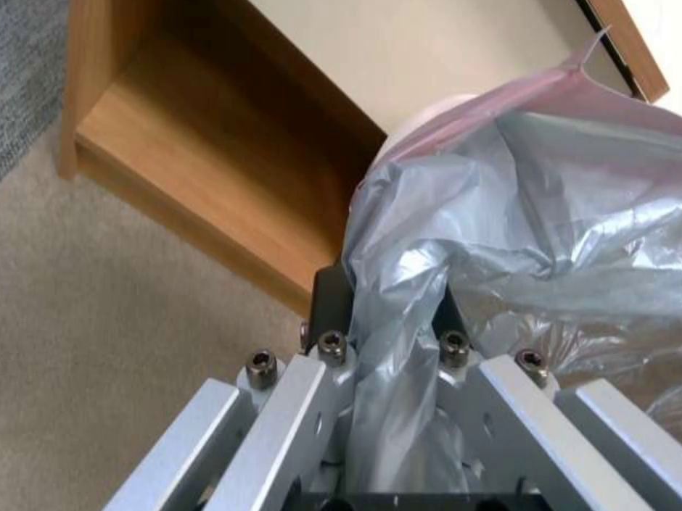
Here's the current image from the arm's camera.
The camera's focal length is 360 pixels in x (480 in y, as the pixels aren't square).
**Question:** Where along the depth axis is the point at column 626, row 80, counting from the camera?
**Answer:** It's 26.1 centimetres away.

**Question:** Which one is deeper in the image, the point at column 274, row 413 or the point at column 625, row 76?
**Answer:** My answer is the point at column 625, row 76.

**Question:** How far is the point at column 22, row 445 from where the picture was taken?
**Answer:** Around 30.6 centimetres.

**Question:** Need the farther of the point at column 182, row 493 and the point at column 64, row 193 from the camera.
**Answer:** That would be the point at column 64, row 193.

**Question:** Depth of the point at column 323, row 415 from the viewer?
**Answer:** 8.8 centimetres.

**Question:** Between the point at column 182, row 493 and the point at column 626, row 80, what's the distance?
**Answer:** I get 33.7 centimetres.

